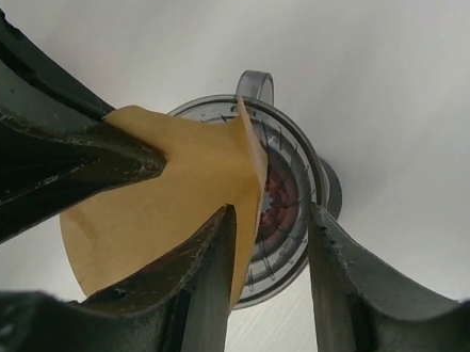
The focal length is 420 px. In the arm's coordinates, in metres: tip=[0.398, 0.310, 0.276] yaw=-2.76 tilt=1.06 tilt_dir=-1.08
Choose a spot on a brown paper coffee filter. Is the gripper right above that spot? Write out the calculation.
Brown paper coffee filter: pixel (125, 227)
Going straight down, the gripper lands at: (297, 218)
Gap right in the picture ≈ -0.070 m
Gap up in the picture ≈ -0.005 m
Picture right, in the arm's axes = (cos(yaw), sin(yaw)) = (cos(-2.76), sin(-2.76)) = (-0.928, -0.372)
Picture up, in the arm's axes = (-sin(yaw), cos(yaw)) = (0.372, -0.928)
Move = gap right × picture right + gap up × picture up = -0.070 × (-0.928, -0.372) + (-0.005) × (0.372, -0.928) = (0.063, 0.031) m
Target = tip + move = (0.398, 0.310) + (0.063, 0.031) = (0.461, 0.341) m
Length of the move = √(0.063² + 0.031²) = 0.070 m
Lined up (within 0.02 m)? 0.070 ≥ 0.02, so no
